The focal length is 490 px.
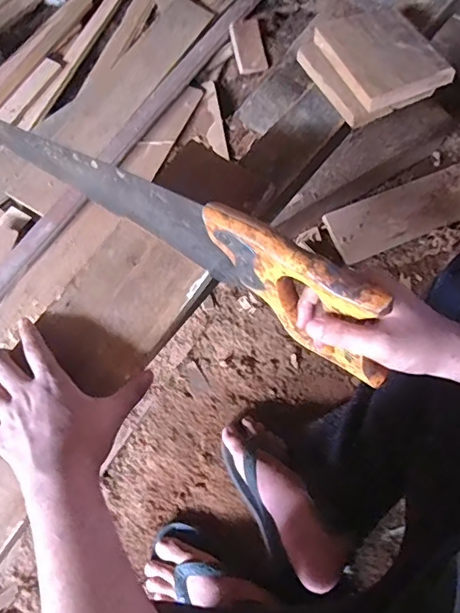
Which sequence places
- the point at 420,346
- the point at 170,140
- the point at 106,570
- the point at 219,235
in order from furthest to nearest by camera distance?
the point at 170,140 > the point at 219,235 > the point at 420,346 > the point at 106,570

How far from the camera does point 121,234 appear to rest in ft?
1.74

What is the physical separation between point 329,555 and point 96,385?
0.37 metres

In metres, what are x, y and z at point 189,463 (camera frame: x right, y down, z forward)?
(-0.061, 0.239, 0.748)

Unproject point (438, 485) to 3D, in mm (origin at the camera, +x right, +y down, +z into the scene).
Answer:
(258, 222, 607)

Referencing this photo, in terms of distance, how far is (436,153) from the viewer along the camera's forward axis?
36.86 inches

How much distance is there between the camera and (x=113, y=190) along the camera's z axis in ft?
1.68

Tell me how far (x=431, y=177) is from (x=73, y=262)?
0.65 meters

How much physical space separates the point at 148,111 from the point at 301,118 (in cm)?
44.3

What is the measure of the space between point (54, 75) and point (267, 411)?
786 millimetres

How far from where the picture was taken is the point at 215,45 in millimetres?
1054

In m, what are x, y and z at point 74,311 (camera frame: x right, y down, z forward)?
(-0.157, 0.006, 0.501)

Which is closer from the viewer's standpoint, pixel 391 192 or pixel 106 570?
pixel 106 570

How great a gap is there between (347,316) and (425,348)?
0.06m

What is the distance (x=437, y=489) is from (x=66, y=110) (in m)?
0.90

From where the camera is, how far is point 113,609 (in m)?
0.31

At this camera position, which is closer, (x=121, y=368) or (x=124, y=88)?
(x=121, y=368)

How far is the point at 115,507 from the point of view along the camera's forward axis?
73.7cm

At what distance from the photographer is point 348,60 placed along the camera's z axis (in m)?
0.58

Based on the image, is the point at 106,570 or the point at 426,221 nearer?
the point at 106,570

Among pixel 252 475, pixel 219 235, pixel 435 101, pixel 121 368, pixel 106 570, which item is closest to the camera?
pixel 106 570

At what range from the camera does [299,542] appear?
24.50 inches

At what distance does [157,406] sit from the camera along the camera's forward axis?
772 mm
